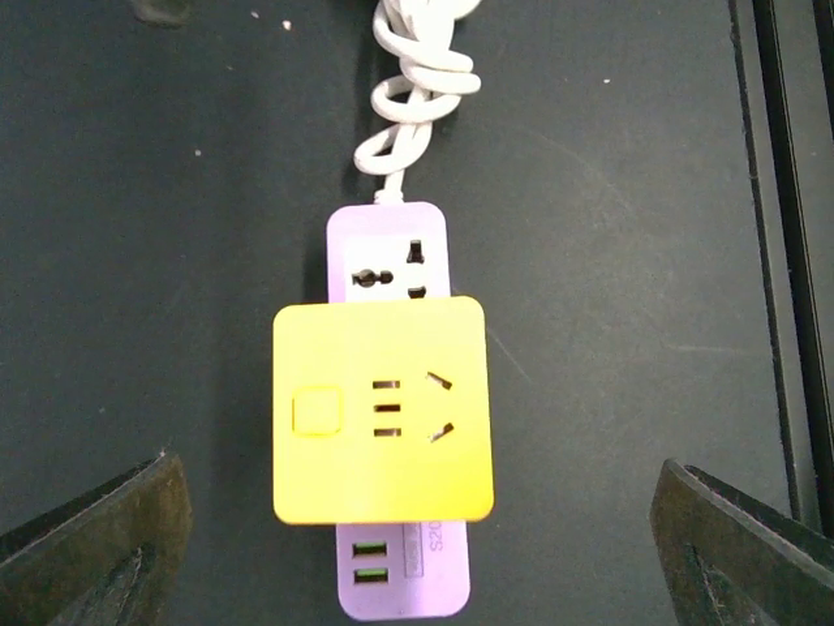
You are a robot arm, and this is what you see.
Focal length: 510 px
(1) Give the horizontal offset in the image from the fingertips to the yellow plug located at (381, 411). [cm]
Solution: 1.1 cm to the left, more or less.
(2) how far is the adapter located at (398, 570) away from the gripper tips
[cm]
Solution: 10.9 cm, roughly.
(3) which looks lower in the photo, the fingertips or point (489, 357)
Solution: The fingertips are lower in the photo.
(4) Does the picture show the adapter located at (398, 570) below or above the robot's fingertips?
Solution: The adapter located at (398, 570) appears below the robot's fingertips in the picture.
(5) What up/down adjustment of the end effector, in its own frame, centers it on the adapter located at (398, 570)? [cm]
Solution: It's 9.3 cm down in the gripper's frame.
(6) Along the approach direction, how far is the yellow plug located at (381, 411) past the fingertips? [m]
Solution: 0.041 m ahead.
